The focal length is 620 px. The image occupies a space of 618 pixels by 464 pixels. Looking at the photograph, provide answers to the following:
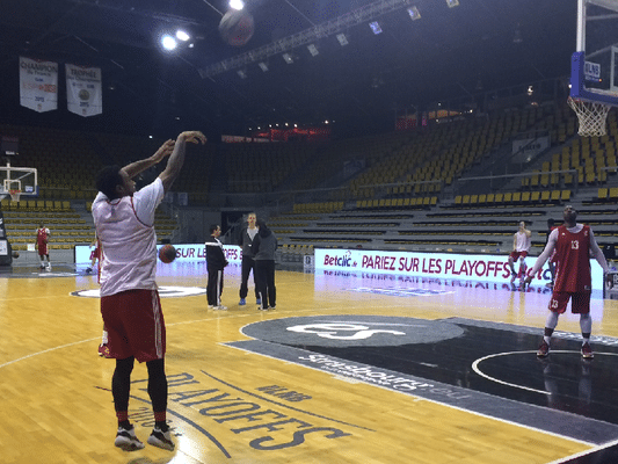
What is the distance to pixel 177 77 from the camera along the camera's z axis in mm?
28867

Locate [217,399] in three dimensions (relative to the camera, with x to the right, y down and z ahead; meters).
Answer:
(-0.76, 1.39, 5.13)

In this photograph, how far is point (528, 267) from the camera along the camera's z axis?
16098mm

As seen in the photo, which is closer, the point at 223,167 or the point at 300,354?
the point at 300,354

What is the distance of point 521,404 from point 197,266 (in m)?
19.5

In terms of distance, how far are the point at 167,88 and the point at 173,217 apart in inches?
254

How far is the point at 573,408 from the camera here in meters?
4.82

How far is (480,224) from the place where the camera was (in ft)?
71.3

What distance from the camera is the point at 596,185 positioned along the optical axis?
20273 mm

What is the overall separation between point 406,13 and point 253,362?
16.0m

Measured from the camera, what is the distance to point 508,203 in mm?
22091

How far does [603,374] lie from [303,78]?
2321cm

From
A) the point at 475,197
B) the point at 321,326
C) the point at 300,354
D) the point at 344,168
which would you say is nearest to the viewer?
the point at 300,354

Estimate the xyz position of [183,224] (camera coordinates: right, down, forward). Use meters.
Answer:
(-6.36, -0.38, 31.51)

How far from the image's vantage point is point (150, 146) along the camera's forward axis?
113ft

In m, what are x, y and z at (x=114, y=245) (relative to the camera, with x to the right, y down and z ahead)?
(-1.24, 0.08, 3.95)

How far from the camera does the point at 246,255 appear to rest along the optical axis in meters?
11.2

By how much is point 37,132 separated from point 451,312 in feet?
90.4

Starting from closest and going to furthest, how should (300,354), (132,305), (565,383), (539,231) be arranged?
(132,305)
(565,383)
(300,354)
(539,231)

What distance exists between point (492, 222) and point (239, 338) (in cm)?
1511

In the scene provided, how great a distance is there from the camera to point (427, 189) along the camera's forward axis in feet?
84.9

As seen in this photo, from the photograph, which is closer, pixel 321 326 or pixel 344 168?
pixel 321 326

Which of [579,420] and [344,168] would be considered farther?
[344,168]
